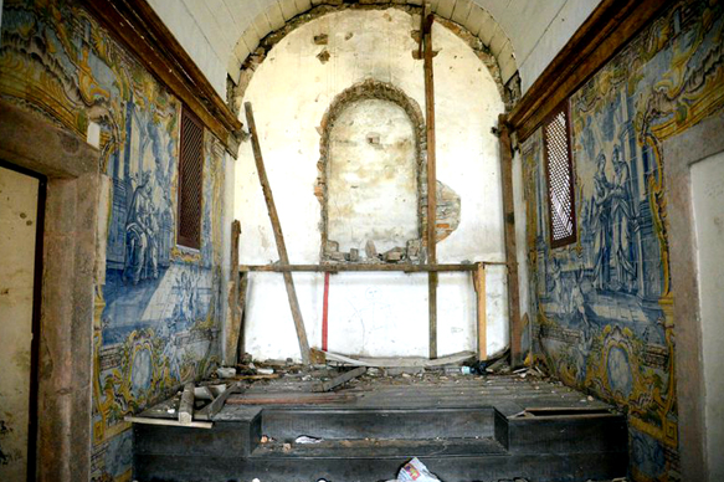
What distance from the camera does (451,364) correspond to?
19.7 feet

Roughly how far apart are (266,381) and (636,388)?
372cm

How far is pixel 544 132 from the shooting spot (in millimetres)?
5298

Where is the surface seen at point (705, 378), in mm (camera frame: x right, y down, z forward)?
(2184, 872, 2792)

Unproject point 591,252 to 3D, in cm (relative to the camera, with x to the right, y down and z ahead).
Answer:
(221, 11, 423)

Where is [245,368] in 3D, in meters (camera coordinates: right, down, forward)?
(-1.54, 1.68, 5.76)

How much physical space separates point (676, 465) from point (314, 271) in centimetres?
436

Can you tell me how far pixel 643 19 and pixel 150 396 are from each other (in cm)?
516

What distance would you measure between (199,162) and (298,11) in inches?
122

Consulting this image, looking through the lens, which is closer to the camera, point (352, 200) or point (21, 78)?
point (21, 78)

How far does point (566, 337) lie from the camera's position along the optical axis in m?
4.76

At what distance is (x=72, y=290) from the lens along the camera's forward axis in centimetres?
294

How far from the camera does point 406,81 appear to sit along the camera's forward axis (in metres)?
6.60

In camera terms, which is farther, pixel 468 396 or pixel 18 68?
pixel 468 396

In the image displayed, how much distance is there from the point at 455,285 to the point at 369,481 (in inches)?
129

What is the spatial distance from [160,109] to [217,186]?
1636mm

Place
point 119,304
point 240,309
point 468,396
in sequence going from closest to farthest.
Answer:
point 119,304, point 468,396, point 240,309

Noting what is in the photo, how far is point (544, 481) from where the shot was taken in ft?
11.7

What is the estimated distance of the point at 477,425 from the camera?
397 cm

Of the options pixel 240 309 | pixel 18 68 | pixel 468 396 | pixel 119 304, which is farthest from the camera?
pixel 240 309

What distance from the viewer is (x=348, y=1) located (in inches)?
264

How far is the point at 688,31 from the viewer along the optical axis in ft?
9.75

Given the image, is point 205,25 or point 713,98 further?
point 205,25
